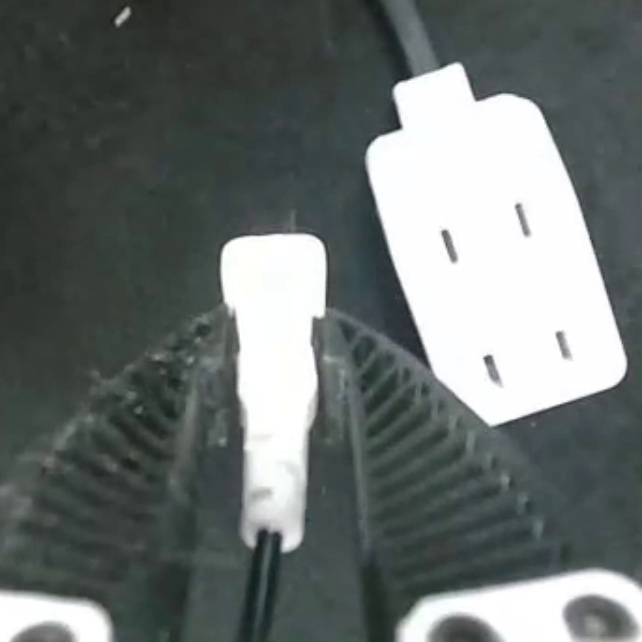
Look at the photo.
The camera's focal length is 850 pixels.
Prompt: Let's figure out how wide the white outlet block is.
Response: 0.03 meters

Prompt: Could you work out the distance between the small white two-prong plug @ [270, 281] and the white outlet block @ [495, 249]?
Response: 0.04 meters

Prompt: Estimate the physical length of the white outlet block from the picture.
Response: 0.06 meters

